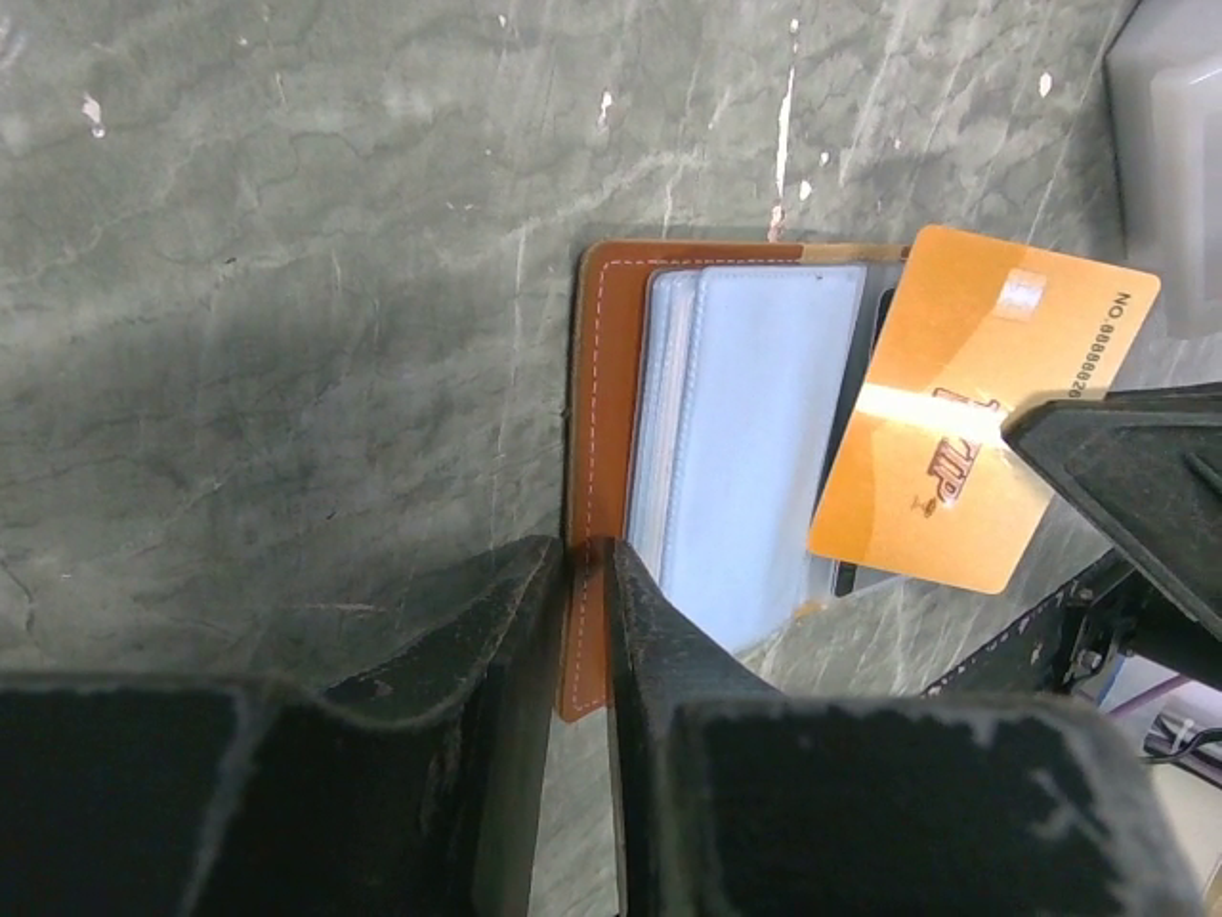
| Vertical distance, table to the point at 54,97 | 0.0 cm |
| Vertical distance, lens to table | 11.2 cm |
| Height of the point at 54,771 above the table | 7.8 cm |
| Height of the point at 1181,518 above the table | 7.4 cm |
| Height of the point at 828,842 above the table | 10.0 cm |
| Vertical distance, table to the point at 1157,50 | 1.6 cm |
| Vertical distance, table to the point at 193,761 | 8.1 cm |
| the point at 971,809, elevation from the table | 10.3 cm |
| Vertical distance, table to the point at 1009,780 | 10.4 cm |
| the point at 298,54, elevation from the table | 0.0 cm |
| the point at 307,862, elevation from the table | 8.2 cm |
